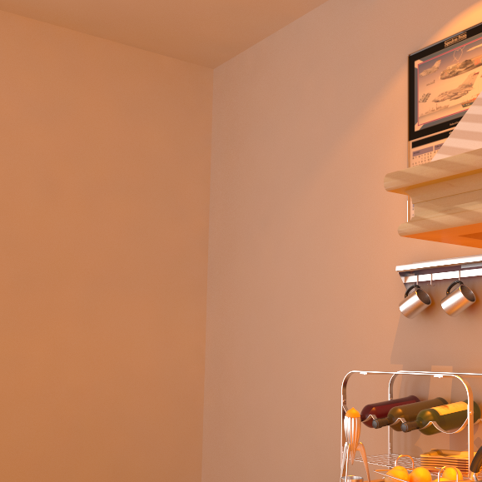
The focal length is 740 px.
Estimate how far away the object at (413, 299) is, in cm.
233.3
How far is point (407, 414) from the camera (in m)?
2.128
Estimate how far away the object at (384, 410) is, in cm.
225.8
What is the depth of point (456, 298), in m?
2.158
